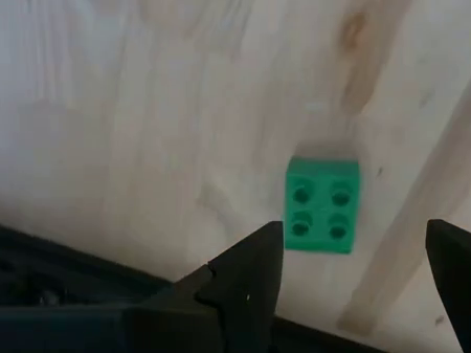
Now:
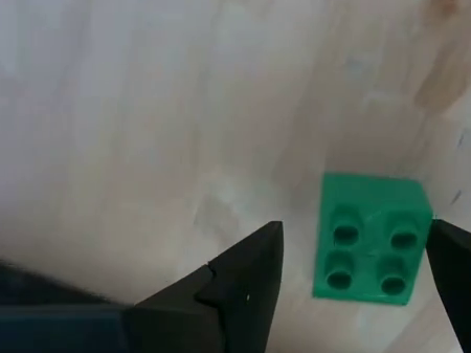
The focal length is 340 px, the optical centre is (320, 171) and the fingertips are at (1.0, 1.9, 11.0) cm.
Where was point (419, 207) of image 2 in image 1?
[352, 178]
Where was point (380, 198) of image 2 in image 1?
[326, 173]
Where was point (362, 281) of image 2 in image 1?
[317, 229]
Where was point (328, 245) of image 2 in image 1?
[292, 208]
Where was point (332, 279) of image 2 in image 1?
[295, 228]
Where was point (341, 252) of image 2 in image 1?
[302, 211]
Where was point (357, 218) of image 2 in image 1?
[310, 187]
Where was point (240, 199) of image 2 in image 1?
[228, 185]
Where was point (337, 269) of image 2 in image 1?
[298, 221]
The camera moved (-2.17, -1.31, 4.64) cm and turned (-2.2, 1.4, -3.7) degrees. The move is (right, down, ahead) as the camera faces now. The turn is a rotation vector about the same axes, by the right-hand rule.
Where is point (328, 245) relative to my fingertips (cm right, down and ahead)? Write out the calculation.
Match in image 1: (292, 208)
Lens distortion: small
With the camera's turn undone = (292, 208) rotated by (2.2, -1.4, 3.7) degrees = (282, 193)
Shift in y = 193 − 245 = -52 px
Pixels from centre = 193 − 171 = 22 px
Depth = (focal length × move down − pixels from centre × move ahead) ÷ shift = (340 × (-1.31) − 22 × 4.64) ÷ (-52) = (-445.4 − 102.08) ÷ (-52) = -547.48 ÷ (-52) = 10.5 cm
Right of the camera = (x − centre x) × depth ÷ focal length = (328 − 320) × 10.5 ÷ 340 = 0.2 cm
Down from the camera = (y − centre y) × depth ÷ focal length = (245 − 171) × 10.5 ÷ 340 = 2.3 cm
From the fingertips = (right, down, depth) − fingertips = (0.2, 2.3, 10.5) − (1.0, 1.9, 11.0) = (-0.8, 0.4, -0.5) cm
Between the fingers? yes
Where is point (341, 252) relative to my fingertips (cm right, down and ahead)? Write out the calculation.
Match in image 1: (302, 211)
Lens distortion: small
With the camera's turn undone = (302, 211) rotated by (2.2, -1.4, 3.7) degrees = (292, 196)
Shift in y = 196 − 252 = -56 px
Pixels from centre = 196 − 171 = 25 px
Depth = (focal length × move down − pixels from centre × move ahead) ÷ shift = (340 × (-1.31) − 25 × 4.64) ÷ (-56) = (-445.4 − 116) ÷ (-56) = -561.4 ÷ (-56) = 10.0 cm
Right of the camera = (x − centre x) × depth ÷ focal length = (341 − 320) × 10.0 ÷ 340 = 0.6 cm
Down from the camera = (y − centre y) × depth ÷ focal length = (252 − 171) × 10.0 ÷ 340 = 2.4 cm
From the fingertips = (right, down, depth) − fingertips = (0.6, 2.4, 10.0) − (1.0, 1.9, 11.0) = (-0.4, 0.5, -1.0) cm
Between the fingers? yes
